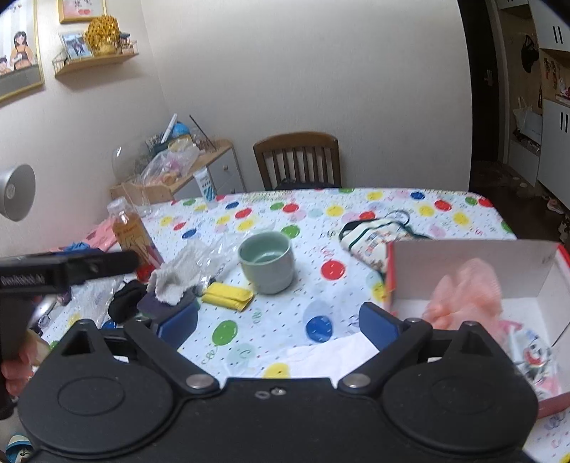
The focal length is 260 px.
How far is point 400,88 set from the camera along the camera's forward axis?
1000 mm

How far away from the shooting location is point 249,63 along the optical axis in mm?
1097

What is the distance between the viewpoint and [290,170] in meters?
1.40

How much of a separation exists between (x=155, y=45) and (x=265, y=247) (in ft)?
4.82

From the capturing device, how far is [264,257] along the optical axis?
0.47 meters

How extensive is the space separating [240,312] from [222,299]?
0.124 feet

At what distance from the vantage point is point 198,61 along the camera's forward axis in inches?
44.22

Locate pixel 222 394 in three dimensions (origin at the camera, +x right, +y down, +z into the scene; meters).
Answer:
(-0.013, 0.034, 0.052)

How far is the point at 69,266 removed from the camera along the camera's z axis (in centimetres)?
12.5

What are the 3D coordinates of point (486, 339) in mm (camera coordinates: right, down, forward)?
(71, 33, 66)

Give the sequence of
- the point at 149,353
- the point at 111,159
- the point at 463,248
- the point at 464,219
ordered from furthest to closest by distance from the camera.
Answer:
the point at 111,159, the point at 464,219, the point at 463,248, the point at 149,353

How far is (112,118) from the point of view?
95.5cm

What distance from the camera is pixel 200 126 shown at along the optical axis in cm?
135.4

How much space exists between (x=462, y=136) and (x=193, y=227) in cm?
130.6

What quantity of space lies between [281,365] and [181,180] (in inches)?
34.87

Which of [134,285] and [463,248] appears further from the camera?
[134,285]

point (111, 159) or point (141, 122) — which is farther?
point (141, 122)

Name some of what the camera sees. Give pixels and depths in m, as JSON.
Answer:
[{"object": "table", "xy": [392, 203], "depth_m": 0.585}, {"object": "cream wall", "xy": [303, 71], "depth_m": 1.076}, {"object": "wooden chair", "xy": [297, 160], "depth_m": 1.344}]
